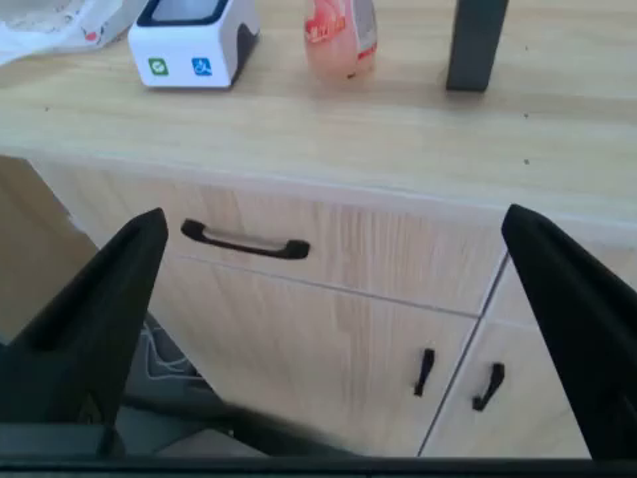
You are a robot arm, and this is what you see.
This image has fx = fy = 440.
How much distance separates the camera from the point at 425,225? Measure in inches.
The depth is 13.2 inches.
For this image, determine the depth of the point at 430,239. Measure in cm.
The depth is 34.9 centimeters.
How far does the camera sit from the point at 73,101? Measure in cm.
It's about 45.0 centimeters away.
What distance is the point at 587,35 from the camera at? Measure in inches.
15.9 inches.
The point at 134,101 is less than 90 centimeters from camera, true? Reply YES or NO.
YES
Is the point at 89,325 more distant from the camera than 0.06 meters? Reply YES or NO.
YES
